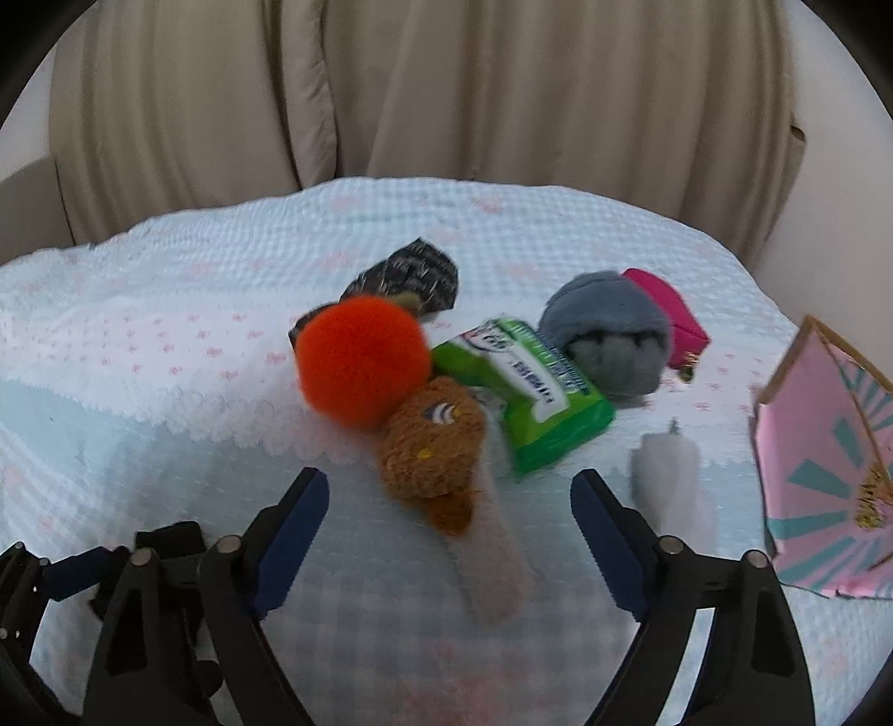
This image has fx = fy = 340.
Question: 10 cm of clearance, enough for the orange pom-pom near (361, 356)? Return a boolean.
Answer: true

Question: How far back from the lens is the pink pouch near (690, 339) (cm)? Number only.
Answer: 22.6

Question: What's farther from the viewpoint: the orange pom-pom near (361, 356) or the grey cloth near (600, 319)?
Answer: grey cloth

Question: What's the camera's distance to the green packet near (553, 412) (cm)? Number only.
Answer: 16.0

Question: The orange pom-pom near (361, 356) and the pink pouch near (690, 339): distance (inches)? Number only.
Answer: 9.7

